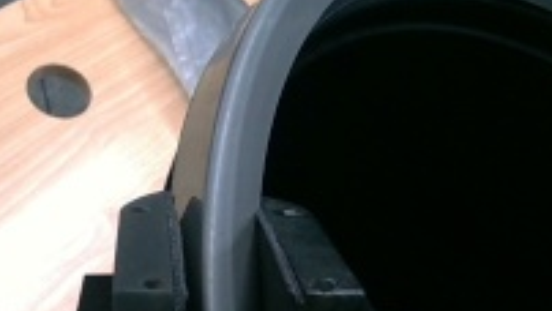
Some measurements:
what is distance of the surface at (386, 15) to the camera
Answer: 0.193 m
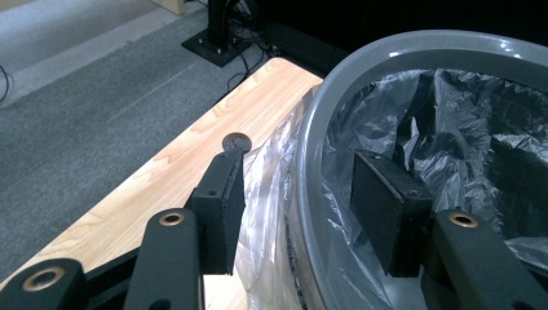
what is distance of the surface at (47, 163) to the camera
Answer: 1.115 m
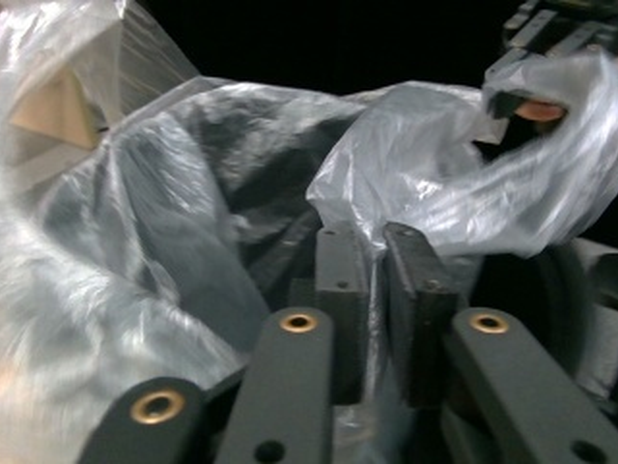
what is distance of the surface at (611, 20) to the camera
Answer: 0.254 m
